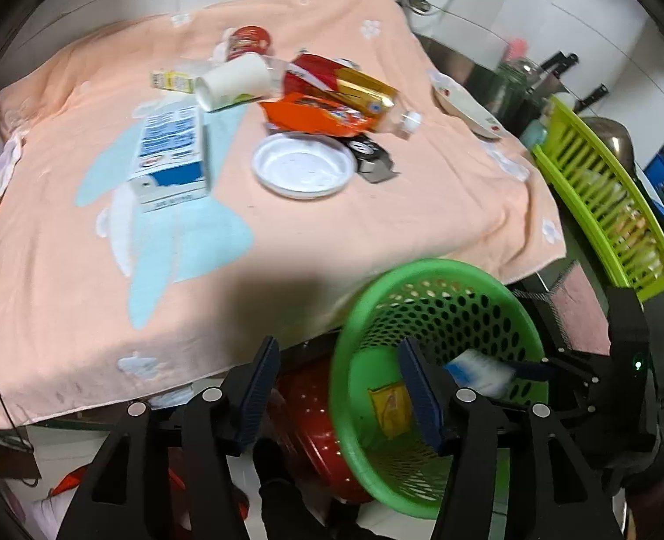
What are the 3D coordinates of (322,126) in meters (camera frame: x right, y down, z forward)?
(-0.010, -0.136, 0.231)

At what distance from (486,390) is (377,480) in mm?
124

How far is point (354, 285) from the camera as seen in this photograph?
0.23 m

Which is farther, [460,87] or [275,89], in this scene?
[460,87]

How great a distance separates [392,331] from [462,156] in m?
0.28

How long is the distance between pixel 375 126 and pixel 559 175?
0.36m

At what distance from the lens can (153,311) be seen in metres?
0.16

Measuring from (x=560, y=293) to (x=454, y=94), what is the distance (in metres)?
0.48

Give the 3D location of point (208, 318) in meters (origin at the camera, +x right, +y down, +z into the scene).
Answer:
(-0.084, 0.033, 0.168)

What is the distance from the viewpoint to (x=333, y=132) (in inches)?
9.11

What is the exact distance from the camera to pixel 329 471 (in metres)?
0.35

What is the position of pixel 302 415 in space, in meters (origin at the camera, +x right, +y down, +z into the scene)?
(-0.051, 0.241, 0.400)

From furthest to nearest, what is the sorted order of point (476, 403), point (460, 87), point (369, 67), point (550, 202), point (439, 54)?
point (439, 54) > point (460, 87) > point (369, 67) > point (550, 202) > point (476, 403)

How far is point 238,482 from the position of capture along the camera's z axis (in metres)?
0.64

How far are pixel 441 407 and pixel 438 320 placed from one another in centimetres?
31.0

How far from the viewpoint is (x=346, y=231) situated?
0.731ft

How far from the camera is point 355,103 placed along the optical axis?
27.7cm

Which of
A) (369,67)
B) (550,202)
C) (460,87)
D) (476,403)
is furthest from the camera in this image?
(460,87)

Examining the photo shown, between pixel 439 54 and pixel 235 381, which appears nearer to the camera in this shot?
pixel 235 381

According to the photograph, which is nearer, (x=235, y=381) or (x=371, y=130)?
(x=235, y=381)

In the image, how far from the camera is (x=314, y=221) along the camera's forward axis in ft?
0.72

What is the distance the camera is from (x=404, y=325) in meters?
0.38

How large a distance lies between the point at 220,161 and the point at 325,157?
0.10m
